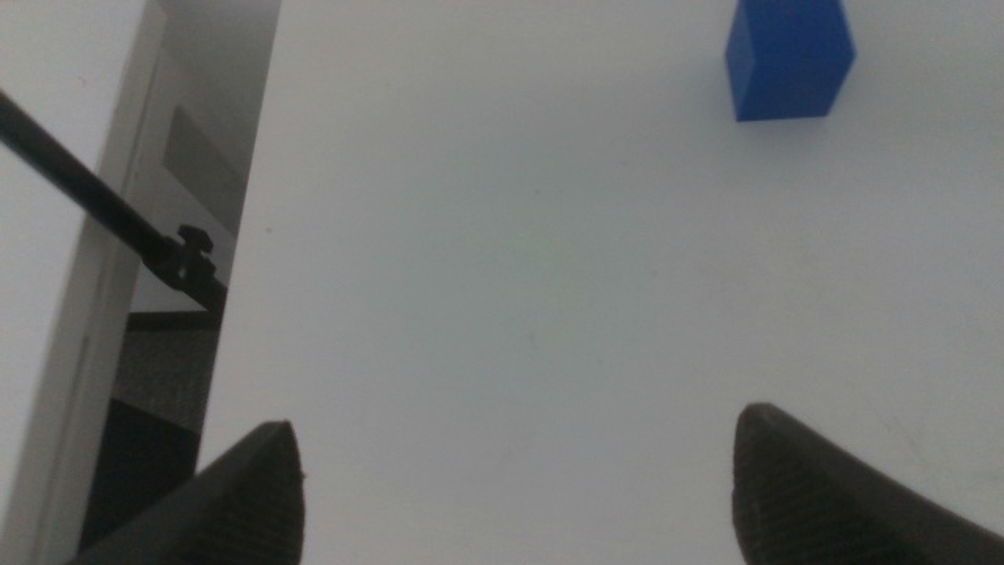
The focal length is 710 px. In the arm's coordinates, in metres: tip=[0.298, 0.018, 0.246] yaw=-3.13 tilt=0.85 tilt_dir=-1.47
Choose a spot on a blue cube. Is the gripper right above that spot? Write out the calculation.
Blue cube: at (789, 58)
Spot straight below the gripper: below the picture
Gap right in the picture ≈ 0.127 m
Gap up in the picture ≈ 0.231 m
Picture right, in the arm's axes = (cos(yaw), sin(yaw)) = (cos(-3.13), sin(-3.13)) = (-1.000, -0.012)
Picture up, in the arm's axes = (-sin(yaw), cos(yaw)) = (0.012, -1.000)
Move = gap right · picture right + gap up · picture up = 0.127 · (-1.000, -0.012) + 0.231 · (0.012, -1.000) = (-0.124, -0.233) m
Goal = tip + move = (0.298, 0.018) + (-0.124, -0.233) = (0.174, -0.215) m
Distance to move = √((-0.124)² + (-0.233)²) = 0.264 m
Lined up (within 0.02 m)? 0.264 ≥ 0.02, so no
